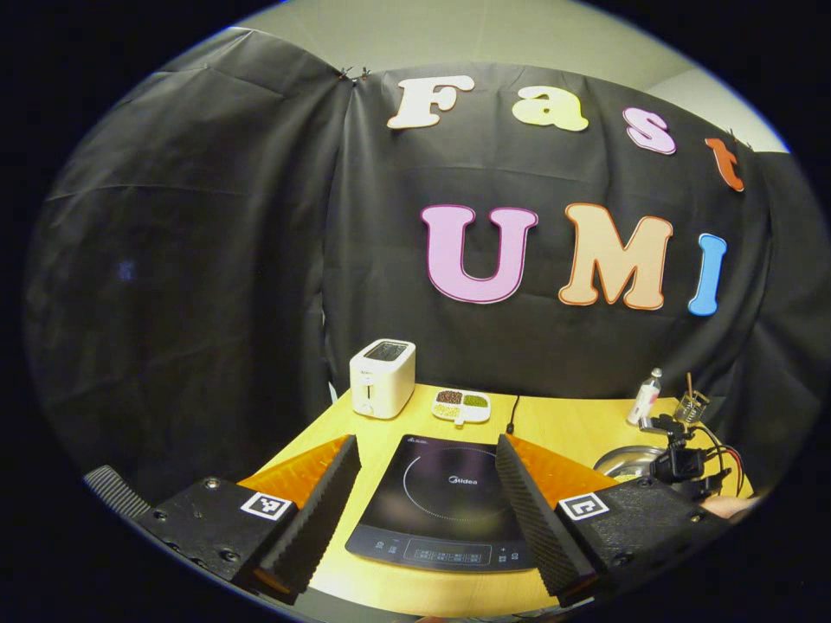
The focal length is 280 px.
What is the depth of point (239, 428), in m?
0.58
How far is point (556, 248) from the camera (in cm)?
66.6
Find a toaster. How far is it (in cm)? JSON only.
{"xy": [383, 377], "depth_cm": 61.6}
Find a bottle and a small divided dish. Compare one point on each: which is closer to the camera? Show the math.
Bottle: at (645, 397), depth ≈ 53.4 cm
Small divided dish: at (462, 406), depth ≈ 70.9 cm
Depths: 53.4 < 70.9
Closer: bottle
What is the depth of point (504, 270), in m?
0.71
